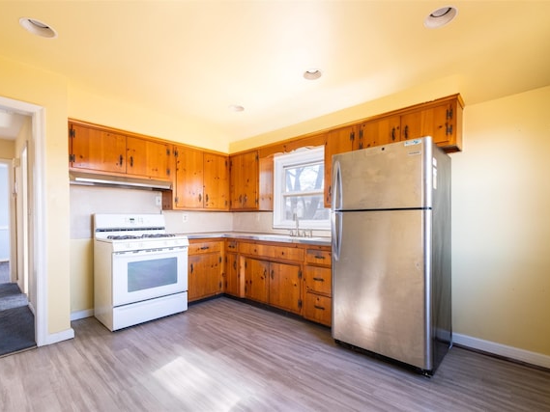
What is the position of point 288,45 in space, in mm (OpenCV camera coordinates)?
(106, -1229, 2035)

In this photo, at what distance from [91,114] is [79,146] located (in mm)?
392

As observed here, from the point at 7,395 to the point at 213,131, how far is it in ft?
11.7

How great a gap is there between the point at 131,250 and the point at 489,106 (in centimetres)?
388

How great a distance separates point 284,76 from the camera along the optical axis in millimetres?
2514

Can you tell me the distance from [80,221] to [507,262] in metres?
4.51

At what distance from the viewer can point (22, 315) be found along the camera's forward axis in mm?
3303

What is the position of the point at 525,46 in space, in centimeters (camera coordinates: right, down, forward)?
(175, -111, 181)

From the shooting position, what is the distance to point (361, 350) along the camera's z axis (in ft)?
7.69

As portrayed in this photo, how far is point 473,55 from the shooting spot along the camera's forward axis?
198 centimetres

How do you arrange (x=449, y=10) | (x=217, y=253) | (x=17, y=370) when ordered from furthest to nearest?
(x=217, y=253) > (x=17, y=370) > (x=449, y=10)

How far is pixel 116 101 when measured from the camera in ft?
10.6

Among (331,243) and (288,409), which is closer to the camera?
(288,409)

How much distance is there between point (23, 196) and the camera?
3914 mm

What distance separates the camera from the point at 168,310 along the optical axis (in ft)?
10.5

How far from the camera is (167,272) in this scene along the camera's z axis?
3227 millimetres

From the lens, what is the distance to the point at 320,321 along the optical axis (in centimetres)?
287

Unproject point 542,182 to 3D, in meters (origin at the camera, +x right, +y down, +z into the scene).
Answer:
(2.31, -0.20, 2.23)

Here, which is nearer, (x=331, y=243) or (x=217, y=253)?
(x=331, y=243)

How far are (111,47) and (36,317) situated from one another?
252 cm

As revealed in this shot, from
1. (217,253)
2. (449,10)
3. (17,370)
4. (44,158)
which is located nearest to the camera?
(449,10)

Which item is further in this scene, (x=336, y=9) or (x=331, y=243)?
(x=331, y=243)

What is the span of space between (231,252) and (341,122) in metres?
2.35
